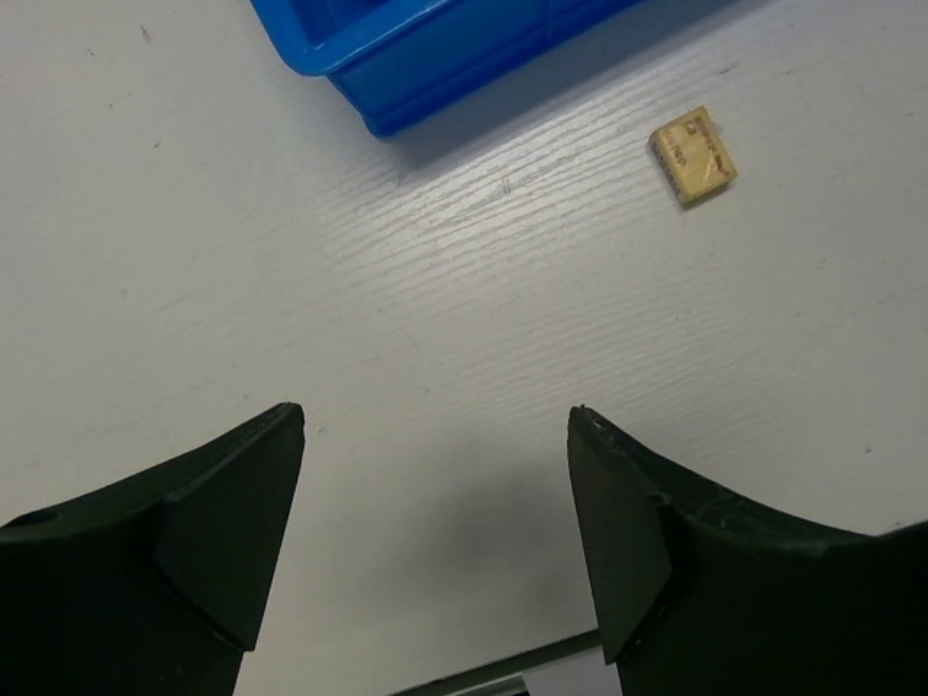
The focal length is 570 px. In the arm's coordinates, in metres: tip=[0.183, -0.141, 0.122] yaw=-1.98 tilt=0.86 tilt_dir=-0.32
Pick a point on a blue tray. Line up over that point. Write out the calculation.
Blue tray: pixel (400, 57)
Spot straight below the gripper: (470, 381)
Gap right in the image ≈ -0.019 m
Gap up in the image ≈ 0.118 m
Image right, in the arm's axes = (cos(yaw), sin(yaw)) = (cos(-1.98), sin(-1.98)) = (-0.398, -0.917)
Image up, in the arm's axes = (-sin(yaw), cos(yaw)) = (0.917, -0.398)
Move = gap right * image right + gap up * image up = -0.019 * (-0.398, -0.917) + 0.118 * (0.917, -0.398) = (0.116, -0.030) m
New position = tip + move = (0.183, -0.141) + (0.116, -0.030) = (0.299, -0.171) m
Length of the move = sqrt(0.116^2 + (-0.030)^2) = 0.120 m
Already lined up (within 0.02 m)? 0.120 >= 0.02, so no
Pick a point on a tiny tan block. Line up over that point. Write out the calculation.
Tiny tan block: pixel (693, 158)
Spot straight below the gripper: (470, 381)
Gap right in the image ≈ 0.093 m
Gap up in the image ≈ 0.093 m
Image right, in the arm's axes = (cos(yaw), sin(yaw)) = (cos(-1.98), sin(-1.98)) = (-0.398, -0.917)
Image up, in the arm's axes = (-sin(yaw), cos(yaw)) = (0.917, -0.398)
Move = gap right * image right + gap up * image up = 0.093 * (-0.398, -0.917) + 0.093 * (0.917, -0.398) = (0.048, -0.122) m
New position = tip + move = (0.183, -0.141) + (0.048, -0.122) = (0.231, -0.263) m
Length of the move = sqrt(0.048^2 + (-0.122)^2) = 0.131 m
Already lined up (within 0.02 m)? 0.131 >= 0.02, so no
